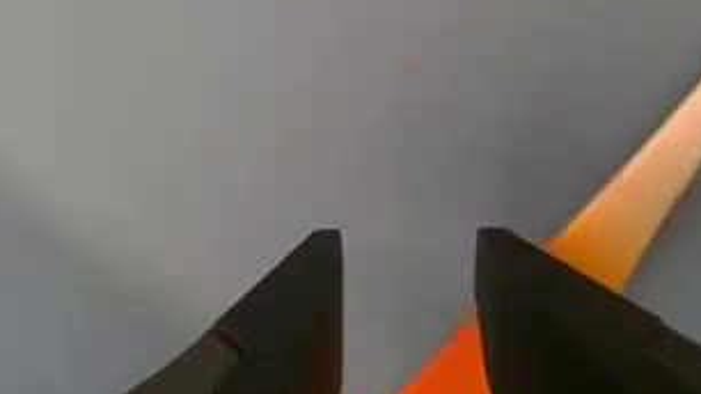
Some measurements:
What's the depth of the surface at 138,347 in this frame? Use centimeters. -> 13.8 cm
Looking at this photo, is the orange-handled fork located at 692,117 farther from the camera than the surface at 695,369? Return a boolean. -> true
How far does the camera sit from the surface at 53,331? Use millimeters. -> 136 mm
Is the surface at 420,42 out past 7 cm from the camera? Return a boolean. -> true
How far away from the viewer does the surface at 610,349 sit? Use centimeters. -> 7.0 cm
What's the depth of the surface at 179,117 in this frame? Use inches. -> 5.1 in
